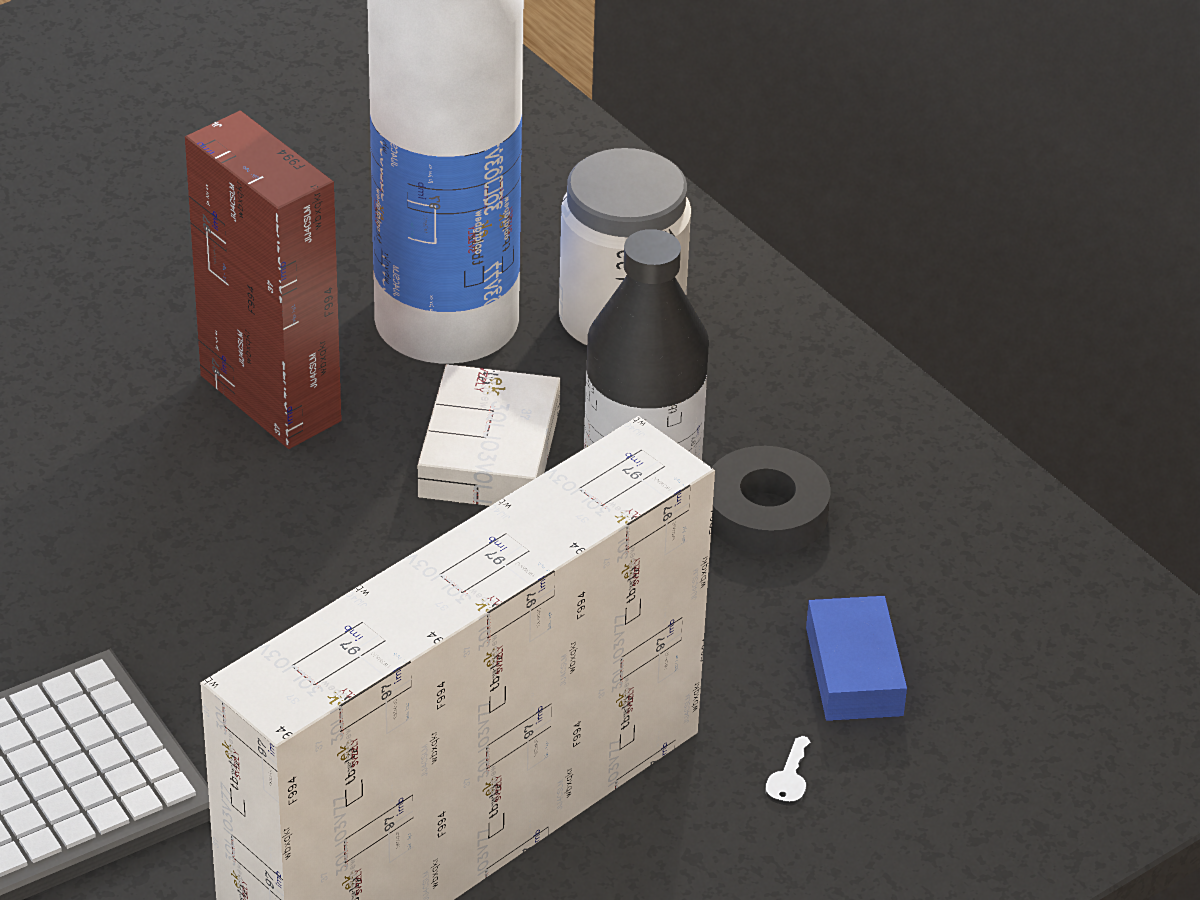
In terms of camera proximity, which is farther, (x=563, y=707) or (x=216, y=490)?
(x=216, y=490)

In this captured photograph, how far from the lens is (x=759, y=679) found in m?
1.87

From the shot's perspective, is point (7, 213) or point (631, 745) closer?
point (631, 745)

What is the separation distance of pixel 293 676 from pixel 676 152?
117.0cm

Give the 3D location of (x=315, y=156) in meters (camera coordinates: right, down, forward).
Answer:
(-0.183, -0.189, 2.213)

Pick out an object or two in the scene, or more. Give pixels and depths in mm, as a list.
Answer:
- key (789,777): 1816 mm

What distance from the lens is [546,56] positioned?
3692 millimetres

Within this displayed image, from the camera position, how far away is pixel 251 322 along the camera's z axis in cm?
196.8

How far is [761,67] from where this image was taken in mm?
2555

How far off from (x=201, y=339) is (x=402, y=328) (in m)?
0.12

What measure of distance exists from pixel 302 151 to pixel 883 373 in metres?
0.42

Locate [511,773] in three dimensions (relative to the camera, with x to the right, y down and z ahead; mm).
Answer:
(-44, 162, 1727)

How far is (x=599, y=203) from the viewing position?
79.25 inches

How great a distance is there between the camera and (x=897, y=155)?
8.058 ft

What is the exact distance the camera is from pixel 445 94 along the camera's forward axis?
1932 mm

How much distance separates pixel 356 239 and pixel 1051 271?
1.664ft

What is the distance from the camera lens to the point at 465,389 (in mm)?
2007

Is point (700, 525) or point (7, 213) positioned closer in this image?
point (700, 525)
